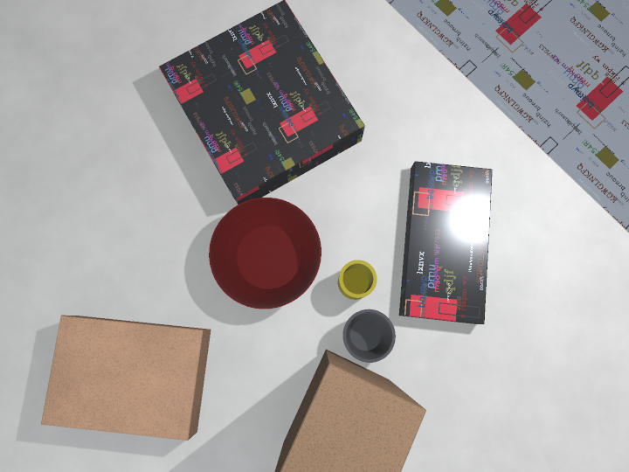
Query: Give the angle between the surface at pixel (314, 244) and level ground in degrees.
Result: 65
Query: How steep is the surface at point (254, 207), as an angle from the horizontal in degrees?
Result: 65
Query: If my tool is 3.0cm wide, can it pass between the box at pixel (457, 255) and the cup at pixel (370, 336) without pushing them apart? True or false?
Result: False
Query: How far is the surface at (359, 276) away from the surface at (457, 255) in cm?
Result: 10.0
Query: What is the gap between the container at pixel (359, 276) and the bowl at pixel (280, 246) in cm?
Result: 2.1
